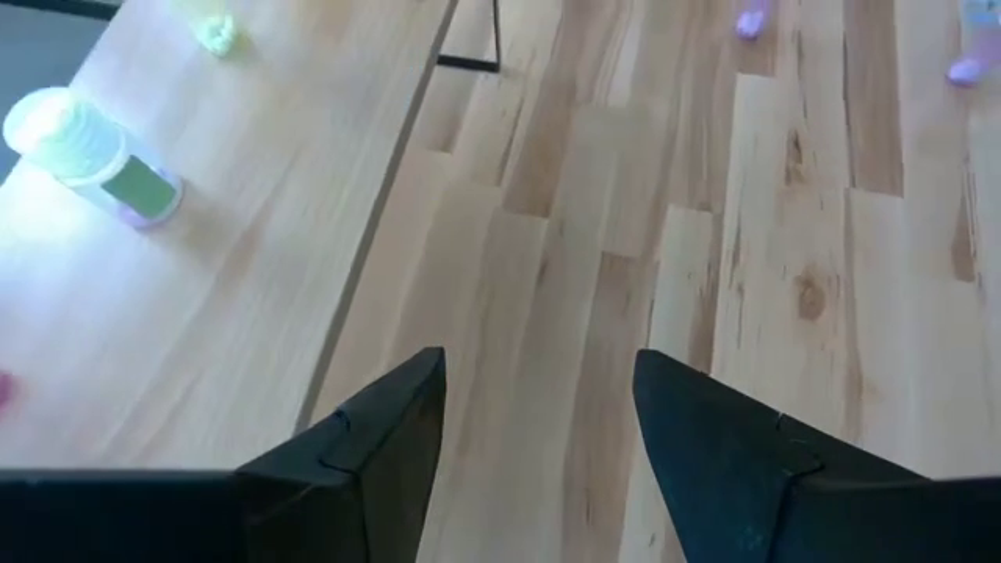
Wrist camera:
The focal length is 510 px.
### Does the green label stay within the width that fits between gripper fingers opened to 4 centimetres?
Yes.

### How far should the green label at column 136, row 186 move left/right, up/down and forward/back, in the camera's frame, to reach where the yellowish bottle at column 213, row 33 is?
0.1 centimetres right, 9.6 centimetres up and 5.6 centimetres forward.

